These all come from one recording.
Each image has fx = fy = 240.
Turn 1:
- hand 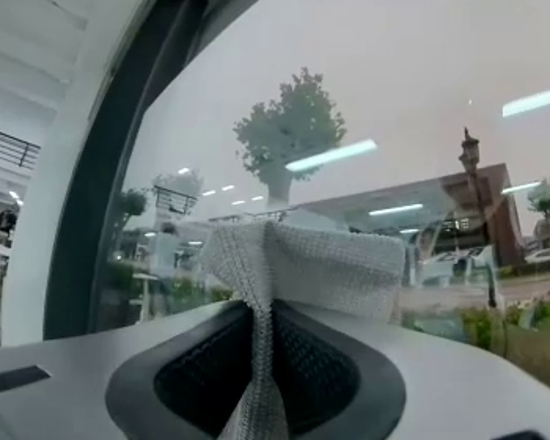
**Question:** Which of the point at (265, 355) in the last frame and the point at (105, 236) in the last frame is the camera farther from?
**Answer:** The point at (105, 236) in the last frame

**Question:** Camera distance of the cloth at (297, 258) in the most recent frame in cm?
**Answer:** Roughly 10.1 cm

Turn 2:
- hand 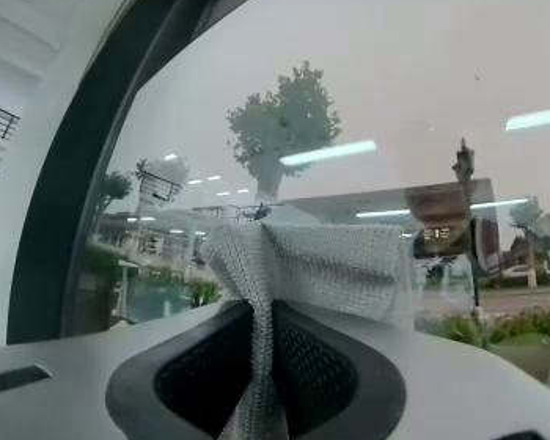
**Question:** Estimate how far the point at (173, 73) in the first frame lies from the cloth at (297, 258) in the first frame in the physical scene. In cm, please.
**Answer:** Roughly 99.6 cm

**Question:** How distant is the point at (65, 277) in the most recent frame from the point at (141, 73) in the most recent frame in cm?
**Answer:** Roughly 58.5 cm

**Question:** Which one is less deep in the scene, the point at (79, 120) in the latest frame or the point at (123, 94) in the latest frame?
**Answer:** The point at (79, 120) in the latest frame

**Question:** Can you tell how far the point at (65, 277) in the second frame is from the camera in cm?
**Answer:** Roughly 42.9 cm

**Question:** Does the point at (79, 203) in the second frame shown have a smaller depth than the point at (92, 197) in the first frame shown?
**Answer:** Yes

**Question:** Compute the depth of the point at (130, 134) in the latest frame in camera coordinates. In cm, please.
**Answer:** Roughly 52.7 cm

